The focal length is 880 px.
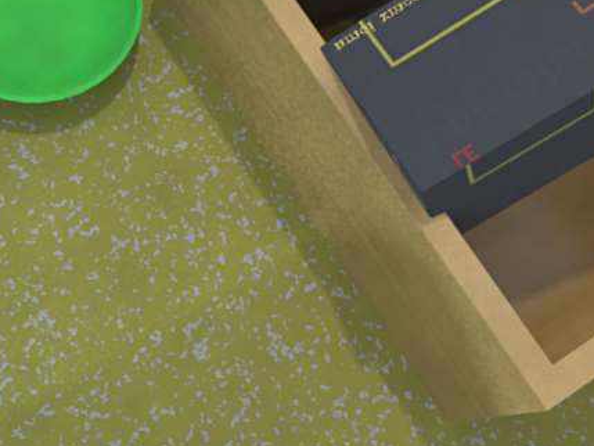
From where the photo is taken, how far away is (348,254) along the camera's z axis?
19.02 inches

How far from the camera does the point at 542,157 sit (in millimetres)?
389

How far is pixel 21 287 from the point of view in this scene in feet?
1.527

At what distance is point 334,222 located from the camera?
0.475m

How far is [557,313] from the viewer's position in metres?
0.512

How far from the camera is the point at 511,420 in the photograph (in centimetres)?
49.5

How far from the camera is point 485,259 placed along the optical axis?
0.513m
